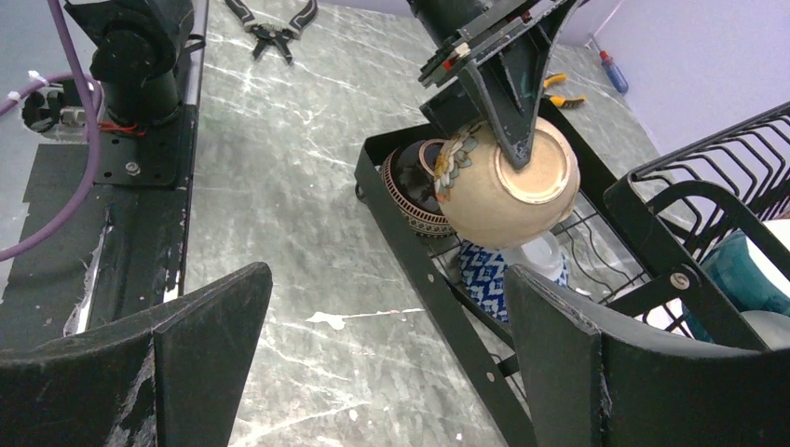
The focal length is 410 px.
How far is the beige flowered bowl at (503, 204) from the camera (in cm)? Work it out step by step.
True size ~ 10.8 cm
Opposite edges: (436, 195), (578, 170)
Apparent size = sqrt((578 - 436)**2 + (195 - 170)**2) = 144 px
Depth = focal length * true size / apparent size = 410 * 10.8 / 144 = 30.8 cm
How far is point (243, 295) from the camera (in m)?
0.126
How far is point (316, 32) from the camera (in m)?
0.585
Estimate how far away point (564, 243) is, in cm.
50.5
